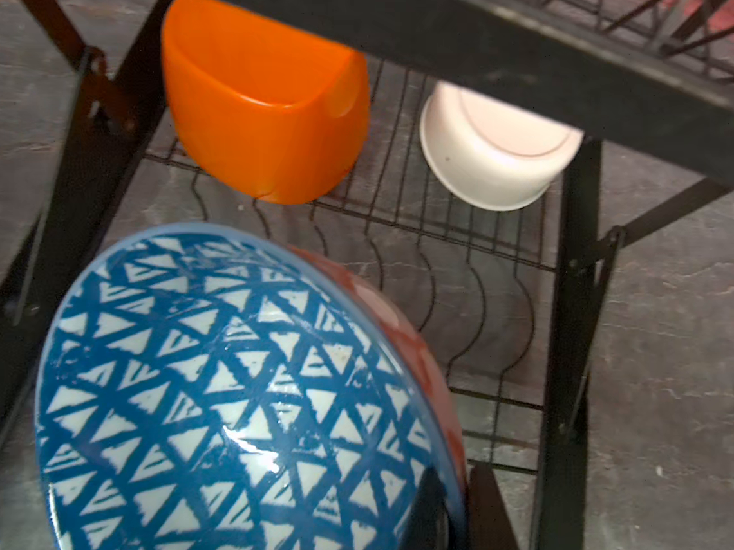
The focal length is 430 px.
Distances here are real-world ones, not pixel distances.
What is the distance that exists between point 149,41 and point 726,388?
45.9cm

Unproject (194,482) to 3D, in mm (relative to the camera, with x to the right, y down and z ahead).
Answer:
(-51, 59, 152)

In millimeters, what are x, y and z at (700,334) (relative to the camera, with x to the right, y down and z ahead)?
(277, 47, 318)

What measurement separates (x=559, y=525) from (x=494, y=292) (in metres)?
0.132

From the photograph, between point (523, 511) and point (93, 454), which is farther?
point (523, 511)

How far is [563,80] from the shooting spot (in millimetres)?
66

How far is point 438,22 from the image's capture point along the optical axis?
2.54 inches

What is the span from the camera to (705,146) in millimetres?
69

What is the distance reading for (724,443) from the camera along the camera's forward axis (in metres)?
0.298

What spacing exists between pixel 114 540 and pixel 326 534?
0.057 metres

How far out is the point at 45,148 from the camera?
30.8 centimetres

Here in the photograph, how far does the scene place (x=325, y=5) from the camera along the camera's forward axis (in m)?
0.068

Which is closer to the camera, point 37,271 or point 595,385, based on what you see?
point 37,271

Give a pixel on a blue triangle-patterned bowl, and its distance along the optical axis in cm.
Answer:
[240,435], 15.6 cm

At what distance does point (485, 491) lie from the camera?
85 millimetres

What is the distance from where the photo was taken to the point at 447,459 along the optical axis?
0.255 feet

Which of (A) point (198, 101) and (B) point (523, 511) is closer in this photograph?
(A) point (198, 101)

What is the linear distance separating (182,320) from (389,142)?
209mm
